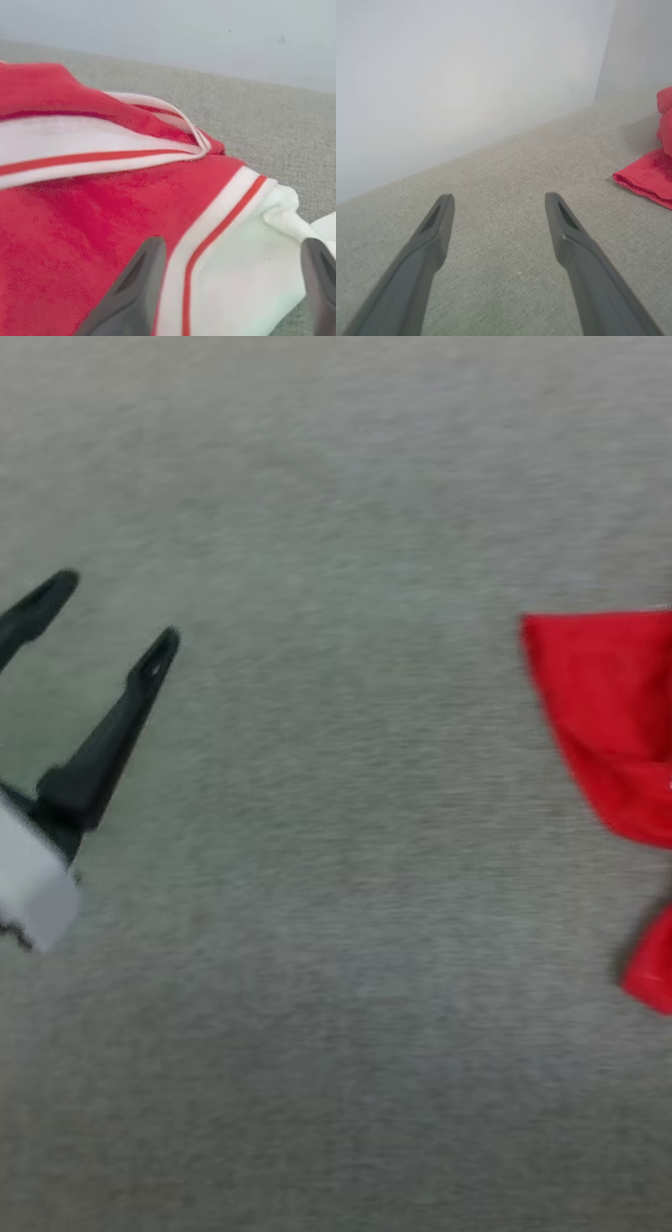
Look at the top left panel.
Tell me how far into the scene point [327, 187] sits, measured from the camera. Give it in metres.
About 0.212 m.
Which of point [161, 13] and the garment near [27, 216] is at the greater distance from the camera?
The farther one is point [161, 13].
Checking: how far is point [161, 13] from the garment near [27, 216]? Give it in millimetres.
Somewhere around 354 mm.
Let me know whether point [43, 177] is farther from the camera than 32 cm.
No.
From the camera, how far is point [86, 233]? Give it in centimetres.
That's 14.2 cm.
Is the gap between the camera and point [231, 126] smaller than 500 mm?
Yes.
